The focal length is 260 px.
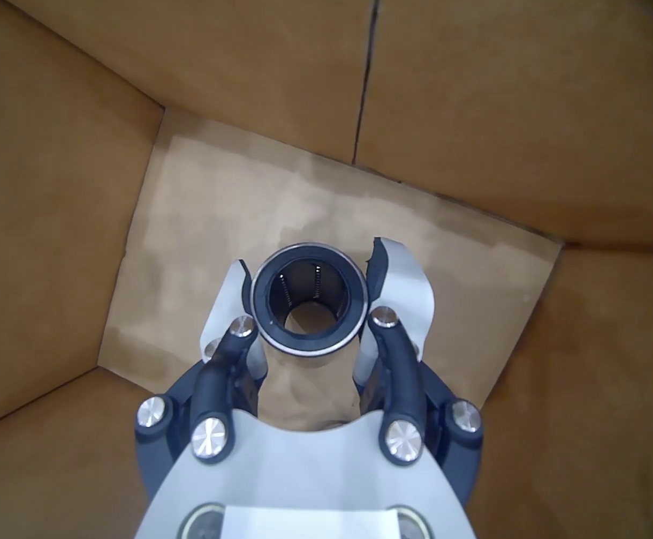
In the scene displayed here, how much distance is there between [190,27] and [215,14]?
0.015 m

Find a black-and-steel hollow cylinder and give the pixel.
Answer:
(310, 300)

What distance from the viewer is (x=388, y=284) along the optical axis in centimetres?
8.4

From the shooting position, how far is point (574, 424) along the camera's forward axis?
108 millimetres

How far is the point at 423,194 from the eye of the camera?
158 millimetres

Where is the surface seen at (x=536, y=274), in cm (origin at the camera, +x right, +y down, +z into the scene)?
(13.2, 0.3, 15.9)

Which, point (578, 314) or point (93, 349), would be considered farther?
point (93, 349)

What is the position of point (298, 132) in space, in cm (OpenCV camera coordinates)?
(-1.5, -7.2, 13.1)

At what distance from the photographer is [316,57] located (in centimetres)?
6.8

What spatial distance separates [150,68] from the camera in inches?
4.11

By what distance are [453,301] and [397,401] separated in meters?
0.121

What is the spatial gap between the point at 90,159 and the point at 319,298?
0.501 ft

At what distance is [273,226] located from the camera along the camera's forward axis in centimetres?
16.7

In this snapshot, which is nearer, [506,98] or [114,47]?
[506,98]

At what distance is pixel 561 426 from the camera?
11.4cm

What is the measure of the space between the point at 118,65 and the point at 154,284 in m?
0.133

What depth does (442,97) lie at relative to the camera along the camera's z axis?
6.8 cm

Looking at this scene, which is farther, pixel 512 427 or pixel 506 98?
pixel 512 427
